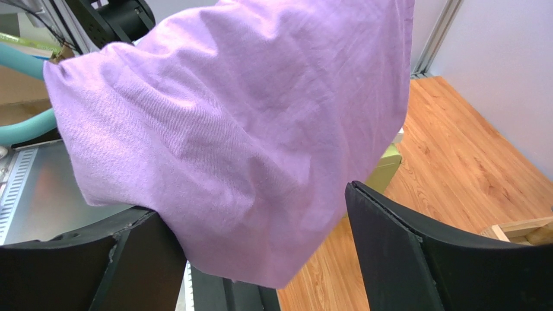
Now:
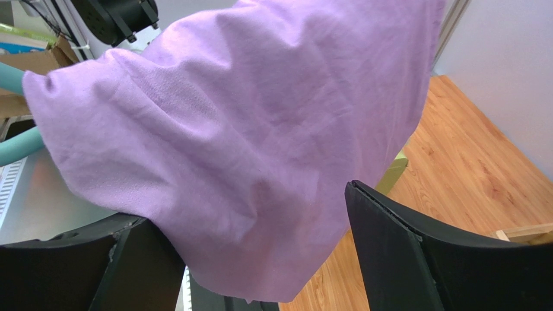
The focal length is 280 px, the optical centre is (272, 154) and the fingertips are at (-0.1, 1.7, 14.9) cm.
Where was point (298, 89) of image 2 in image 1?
[279, 76]
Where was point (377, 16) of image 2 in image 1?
[347, 11]
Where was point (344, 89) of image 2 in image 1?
[323, 77]
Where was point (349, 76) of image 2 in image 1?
[326, 64]
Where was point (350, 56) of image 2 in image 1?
[324, 47]
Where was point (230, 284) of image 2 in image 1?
[230, 267]
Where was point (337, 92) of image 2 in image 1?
[317, 80]
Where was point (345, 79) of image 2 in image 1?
[323, 67]
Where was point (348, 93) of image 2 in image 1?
[326, 81]
